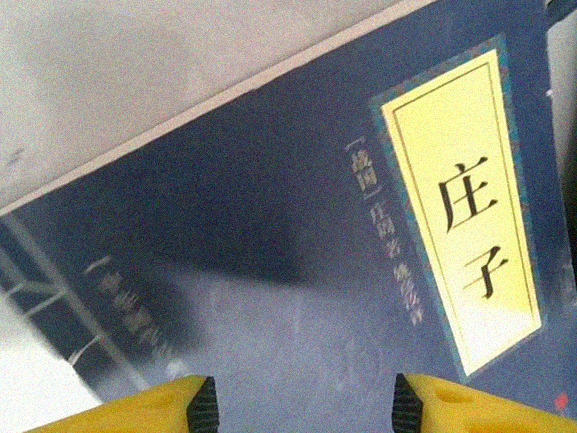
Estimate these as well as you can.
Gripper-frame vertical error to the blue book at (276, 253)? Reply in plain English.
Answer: Roughly 21 millimetres up.
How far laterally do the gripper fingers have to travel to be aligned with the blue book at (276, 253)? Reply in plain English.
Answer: It's 7 millimetres to the left.
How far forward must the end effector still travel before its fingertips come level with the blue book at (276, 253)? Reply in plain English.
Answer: 23 millimetres more.
